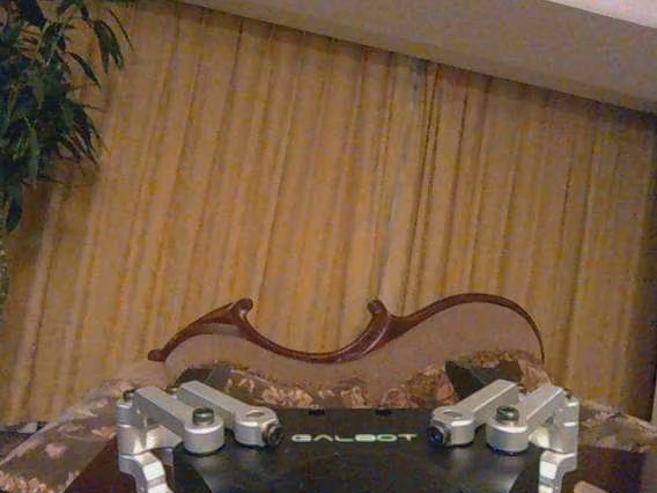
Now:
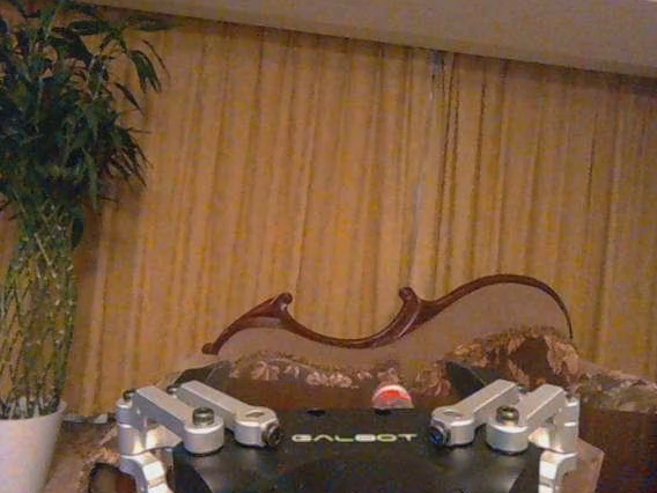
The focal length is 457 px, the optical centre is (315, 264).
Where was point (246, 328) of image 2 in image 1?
[200, 334]
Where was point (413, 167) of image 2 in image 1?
[390, 177]
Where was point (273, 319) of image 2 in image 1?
[230, 327]
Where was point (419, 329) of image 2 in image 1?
[387, 345]
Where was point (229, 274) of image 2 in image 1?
[186, 276]
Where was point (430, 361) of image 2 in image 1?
[398, 381]
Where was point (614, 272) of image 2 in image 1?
[584, 300]
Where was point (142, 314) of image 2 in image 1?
[86, 313]
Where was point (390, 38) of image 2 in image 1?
[375, 42]
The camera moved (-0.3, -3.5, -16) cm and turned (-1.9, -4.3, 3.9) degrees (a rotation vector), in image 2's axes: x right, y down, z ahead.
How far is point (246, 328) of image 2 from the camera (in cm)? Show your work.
In image 1: (200, 334)
Lens distortion: small
Without the rotation = (200, 334) rotated by (1.9, 4.3, -3.9) degrees = (241, 324)
Shift in x = 241 - 246 = -5 px, too small to triangulate
Depth by eye ≈ 202.8 cm
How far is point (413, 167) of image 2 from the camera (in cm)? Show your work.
In image 1: (390, 177)
Lens distortion: small
Without the rotation = (390, 177) rotated by (1.9, 4.3, -3.9) degrees = (420, 154)
Shift in y = 154 - 167 = -13 px
Pixels from centre = 154 - 264 = -110 px
Depth = (focal length * move down - pixels from centre * move ahead) / shift = (457 * (-3.5) - (-110) * (-16)) / (-13) = (-1599.5 - 1760) / (-13) = -3359.5 / (-13) = 258.4 cm
